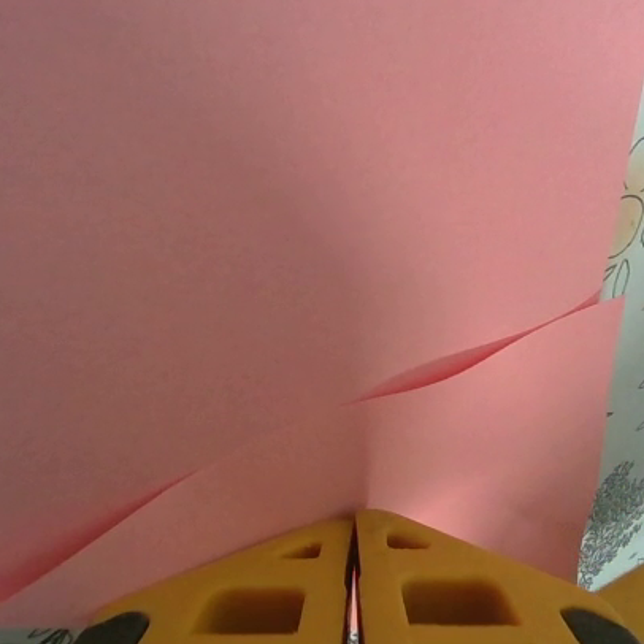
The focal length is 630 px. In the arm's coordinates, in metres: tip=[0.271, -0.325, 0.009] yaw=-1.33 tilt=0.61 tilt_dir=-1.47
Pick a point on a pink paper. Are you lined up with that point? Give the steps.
Pink paper: at (484, 454)
Going straight down, the gripper lands at: (349, 541)
Offset right in the image ≈ 0.026 m
Offset up in the image ≈ 0.005 m
Image right, in the arm's axes = (cos(yaw), sin(yaw)) = (cos(-1.33), sin(-1.33)) = (0.238, -0.971)
Image up, in the arm's axes = (-sin(yaw), cos(yaw)) = (0.971, 0.238)
Move = offset right × image right + offset up × image up = 0.026 × (0.238, -0.971) + 0.005 × (0.971, 0.238) = (0.011, -0.024) m
Goal = tip + move = (0.271, -0.325) + (0.011, -0.024) = (0.282, -0.349) m
Length of the move = √(0.011² + (-0.024)²) = 0.026 m
Lined up (within 0.02 m)? 0.026 ≥ 0.02, so no
